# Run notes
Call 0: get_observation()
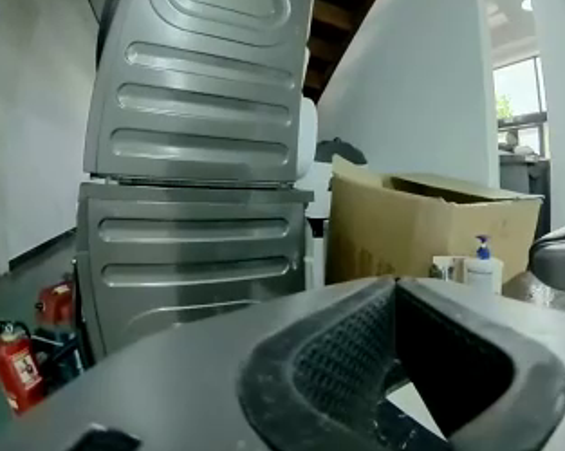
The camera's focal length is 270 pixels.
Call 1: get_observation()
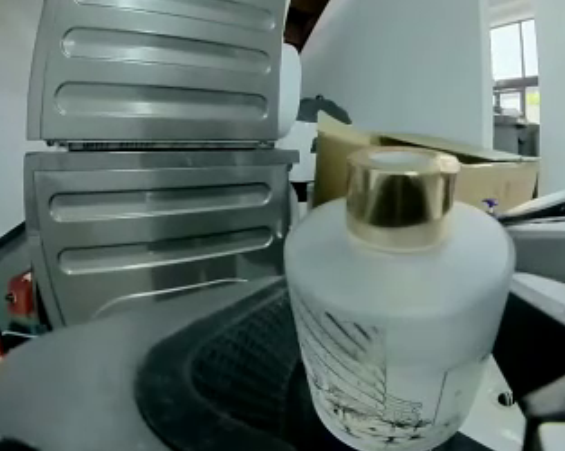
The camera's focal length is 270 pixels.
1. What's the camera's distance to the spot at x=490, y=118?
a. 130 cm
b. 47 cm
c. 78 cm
c
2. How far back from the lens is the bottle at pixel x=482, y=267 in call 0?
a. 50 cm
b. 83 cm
a
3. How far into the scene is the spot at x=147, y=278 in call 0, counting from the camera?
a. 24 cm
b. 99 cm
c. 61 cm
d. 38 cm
c
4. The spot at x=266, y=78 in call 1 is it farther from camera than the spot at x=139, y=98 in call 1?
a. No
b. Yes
b
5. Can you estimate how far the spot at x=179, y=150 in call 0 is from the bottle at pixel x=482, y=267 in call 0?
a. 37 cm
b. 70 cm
b
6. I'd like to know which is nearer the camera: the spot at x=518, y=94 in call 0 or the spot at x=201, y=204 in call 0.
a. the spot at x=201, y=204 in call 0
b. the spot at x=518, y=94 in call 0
a
